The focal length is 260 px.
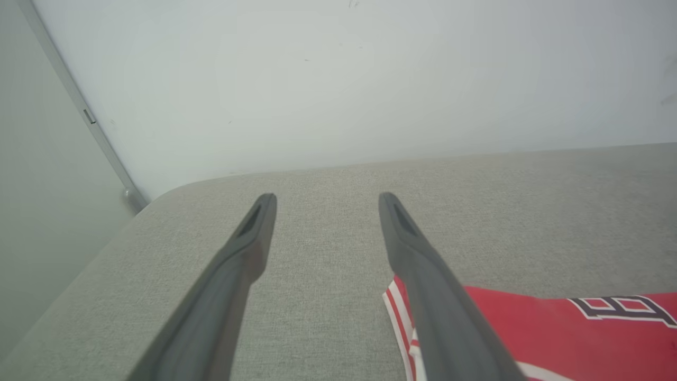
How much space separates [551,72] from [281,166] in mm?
671

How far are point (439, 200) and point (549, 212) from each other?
12.4 cm

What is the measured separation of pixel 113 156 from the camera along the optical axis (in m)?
0.695

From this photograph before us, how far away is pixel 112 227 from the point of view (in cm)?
67.9

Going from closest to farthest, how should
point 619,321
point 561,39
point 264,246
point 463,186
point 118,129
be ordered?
point 264,246 → point 619,321 → point 463,186 → point 561,39 → point 118,129

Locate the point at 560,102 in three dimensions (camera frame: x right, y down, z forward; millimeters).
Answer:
(515, -182, 584)

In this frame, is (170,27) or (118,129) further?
(118,129)

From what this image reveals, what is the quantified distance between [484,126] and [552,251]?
0.445m

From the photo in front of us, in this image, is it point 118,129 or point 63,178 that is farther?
point 118,129

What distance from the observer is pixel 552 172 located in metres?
0.368

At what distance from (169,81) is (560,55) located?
2.866 ft

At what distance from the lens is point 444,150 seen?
65.6cm

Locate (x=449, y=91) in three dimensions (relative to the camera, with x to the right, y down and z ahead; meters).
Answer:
(0.250, -0.203, 0.581)

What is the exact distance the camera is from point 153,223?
386 mm

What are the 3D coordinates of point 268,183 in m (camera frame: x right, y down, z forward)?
(-0.120, 0.003, 0.443)

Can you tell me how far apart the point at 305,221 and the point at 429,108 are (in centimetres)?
43.2

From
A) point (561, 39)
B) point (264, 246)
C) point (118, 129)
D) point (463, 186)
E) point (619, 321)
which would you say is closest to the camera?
point (264, 246)

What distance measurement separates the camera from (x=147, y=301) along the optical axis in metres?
0.256

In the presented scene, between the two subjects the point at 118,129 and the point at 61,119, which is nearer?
the point at 61,119

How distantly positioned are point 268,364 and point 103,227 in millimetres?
726

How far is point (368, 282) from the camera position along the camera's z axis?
24.6 centimetres

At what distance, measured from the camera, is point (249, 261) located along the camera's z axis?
0.079 meters

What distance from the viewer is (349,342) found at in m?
0.203
